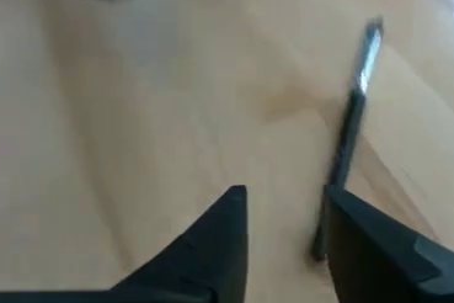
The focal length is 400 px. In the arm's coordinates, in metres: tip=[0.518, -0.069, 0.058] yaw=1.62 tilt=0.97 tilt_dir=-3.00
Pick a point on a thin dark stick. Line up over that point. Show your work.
Thin dark stick: at (372, 42)
Where the gripper would land: (301, 269)
Offset right in the image ≈ 0.046 m
Offset up in the image ≈ 0.118 m
Image right, in the arm's axes = (cos(yaw), sin(yaw)) = (cos(1.62), sin(1.62)) = (-0.049, 0.999)
Image up, in the arm's axes = (-sin(yaw), cos(yaw)) = (-0.999, -0.049)
Move = offset right · image right + offset up · image up = 0.046 · (-0.049, 0.999) + 0.118 · (-0.999, -0.049) = (-0.120, 0.040) m
Target = tip + move = (0.518, -0.069) + (-0.120, 0.040) = (0.398, -0.029) m
Length of the move = √((-0.120)² + 0.040²) = 0.126 m
Lined up already (within 0.02 m)? 0.126 ≥ 0.02, so no
